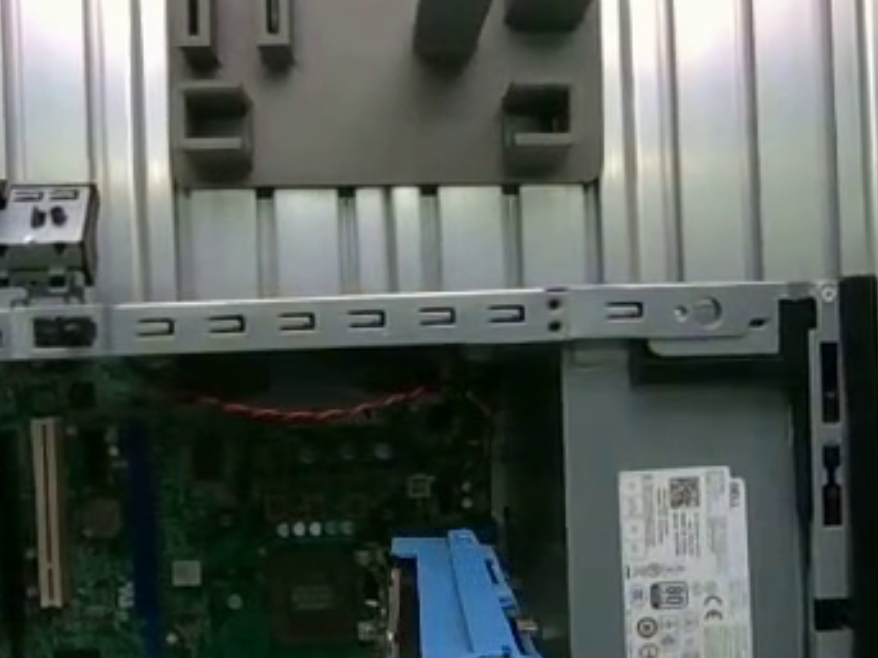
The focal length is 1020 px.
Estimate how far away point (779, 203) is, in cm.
50.2
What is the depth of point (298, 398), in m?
0.330
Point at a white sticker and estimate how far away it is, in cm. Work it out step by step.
Location: (684, 554)
Edges: (623, 587), (748, 581)
Span in pixels = sqrt((748 - 623)^2 + (587 - 581)^2) = 125 px
Physical span ≈ 4.2 cm
Depth = focal length * physical span / span in pixels = 1020 * 4.2 / 125 = 34.3 cm
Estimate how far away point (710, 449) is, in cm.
33.8
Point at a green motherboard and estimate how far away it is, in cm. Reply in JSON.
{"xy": [180, 536], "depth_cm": 47.1}
